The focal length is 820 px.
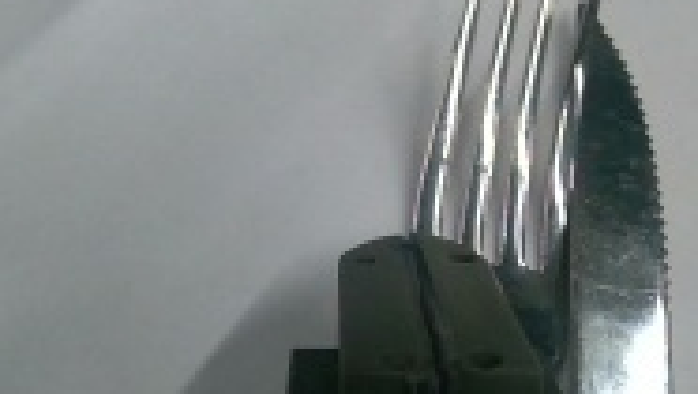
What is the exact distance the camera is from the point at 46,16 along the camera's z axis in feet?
0.425

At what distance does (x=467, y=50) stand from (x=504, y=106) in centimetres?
1.2

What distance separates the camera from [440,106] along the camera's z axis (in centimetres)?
13.4

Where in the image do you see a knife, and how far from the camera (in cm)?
(613,242), 12.3 cm

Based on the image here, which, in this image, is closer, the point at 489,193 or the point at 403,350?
the point at 403,350

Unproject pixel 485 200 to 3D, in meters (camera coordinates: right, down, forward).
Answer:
(0.021, 0.001, 0.127)

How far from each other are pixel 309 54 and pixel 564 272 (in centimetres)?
5.6

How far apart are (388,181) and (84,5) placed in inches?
2.22

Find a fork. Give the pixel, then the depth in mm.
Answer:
(489, 114), 135 mm

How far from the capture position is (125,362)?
105 mm

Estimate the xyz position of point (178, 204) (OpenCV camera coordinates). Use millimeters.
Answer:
(-25, 1, 117)

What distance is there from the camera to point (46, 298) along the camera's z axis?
10.7 centimetres

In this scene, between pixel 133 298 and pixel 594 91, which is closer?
pixel 133 298

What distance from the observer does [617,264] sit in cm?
12.1

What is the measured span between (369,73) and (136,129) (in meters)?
0.038

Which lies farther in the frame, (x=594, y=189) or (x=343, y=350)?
(x=594, y=189)

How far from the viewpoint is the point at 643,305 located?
0.392ft

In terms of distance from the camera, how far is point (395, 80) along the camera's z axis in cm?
13.5

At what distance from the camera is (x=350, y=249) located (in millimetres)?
117
